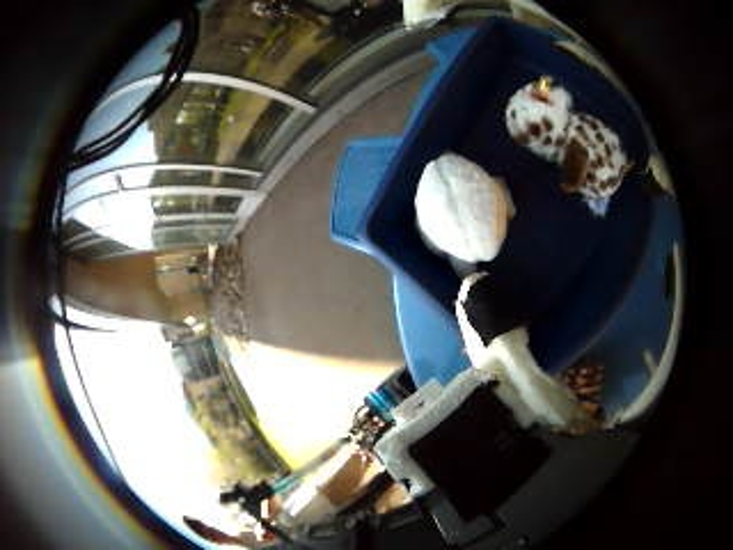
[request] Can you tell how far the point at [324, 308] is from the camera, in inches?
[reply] 64.7 inches
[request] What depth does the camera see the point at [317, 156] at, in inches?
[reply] 59.2 inches
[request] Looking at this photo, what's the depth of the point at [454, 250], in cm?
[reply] 12.6 centimetres
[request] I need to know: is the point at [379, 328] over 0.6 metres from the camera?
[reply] yes
